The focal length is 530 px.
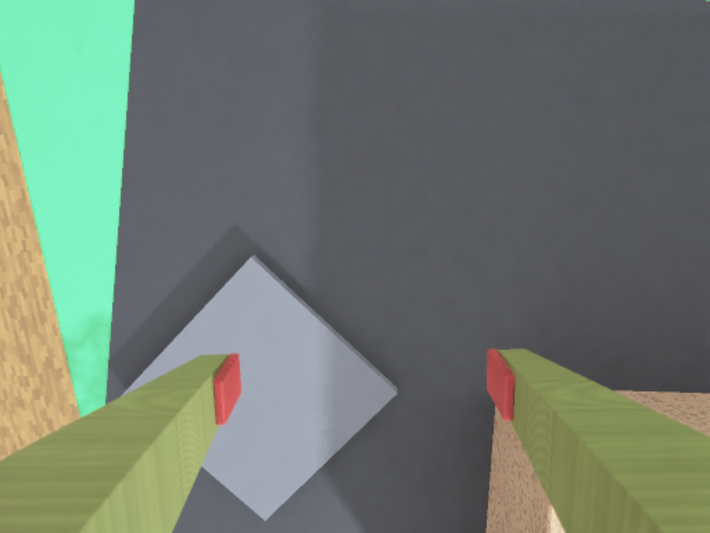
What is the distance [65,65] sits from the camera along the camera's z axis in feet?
0.711

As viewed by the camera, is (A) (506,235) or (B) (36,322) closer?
(A) (506,235)

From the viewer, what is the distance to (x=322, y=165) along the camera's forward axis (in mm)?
221

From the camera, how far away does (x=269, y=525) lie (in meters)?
0.250

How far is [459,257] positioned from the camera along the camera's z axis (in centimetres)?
22.7

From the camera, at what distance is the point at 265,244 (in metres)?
0.227

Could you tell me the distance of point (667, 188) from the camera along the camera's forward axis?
0.221 m

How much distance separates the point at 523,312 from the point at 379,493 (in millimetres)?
107

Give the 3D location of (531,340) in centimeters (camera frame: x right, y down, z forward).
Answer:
(7.8, 3.3, 23.3)

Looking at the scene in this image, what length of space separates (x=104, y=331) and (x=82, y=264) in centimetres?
3.1

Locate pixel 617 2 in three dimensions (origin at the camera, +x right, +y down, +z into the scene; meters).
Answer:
(0.104, -0.105, 0.209)

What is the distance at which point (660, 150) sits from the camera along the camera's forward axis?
0.715ft

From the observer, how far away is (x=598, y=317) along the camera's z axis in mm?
230

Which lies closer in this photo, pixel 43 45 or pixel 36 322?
pixel 43 45

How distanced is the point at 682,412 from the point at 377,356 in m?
0.126

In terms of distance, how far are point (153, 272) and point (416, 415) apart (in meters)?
0.133
